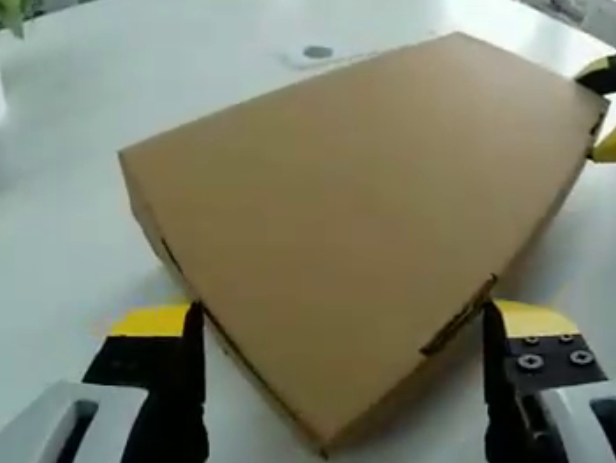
Do you think the spot at 379,270 or the spot at 303,120 is closer to the camera? Reply in plain English.
=> I'd say the spot at 379,270.
What's the camera's distance to the spot at 465,305 (cm)? Reply in plain English.
=> Depth: 11.1 centimetres.
Estimate how far from the lens the spot at 414,293 is. Use cm. Reply in plain English.
=> About 11.5 centimetres from the camera.
Find the distance between the spot at 428,414 and the camera. Use cm. Reply in plain English.
=> Depth: 17.2 centimetres.
camera to the spot at 57,303 longer than camera to the spot at 312,312? Reply YES or NO.
=> YES
how far between the spot at 303,120 and the spot at 312,312
Use cm. Reply in plain English.
=> My estimate is 9.7 centimetres.
